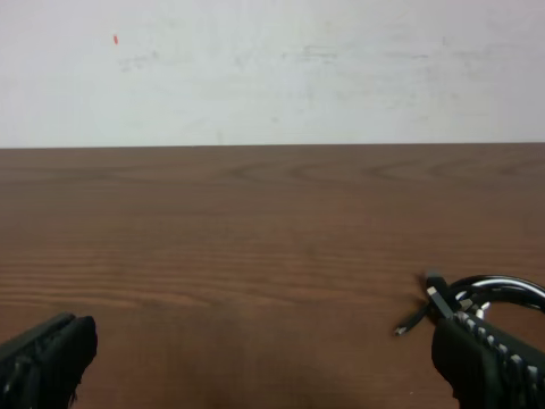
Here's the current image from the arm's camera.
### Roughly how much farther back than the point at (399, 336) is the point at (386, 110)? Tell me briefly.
Just about 11.1 inches.

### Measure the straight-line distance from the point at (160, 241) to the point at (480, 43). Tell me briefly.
20.3 inches

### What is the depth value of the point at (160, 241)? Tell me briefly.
Depth: 15.6 inches.

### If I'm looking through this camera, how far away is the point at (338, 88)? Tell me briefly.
21.9 inches or so.

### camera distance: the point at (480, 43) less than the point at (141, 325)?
no

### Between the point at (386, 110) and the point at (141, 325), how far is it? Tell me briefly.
Straight line: 18.4 inches.

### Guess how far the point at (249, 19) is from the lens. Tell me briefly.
That's 20.2 inches.

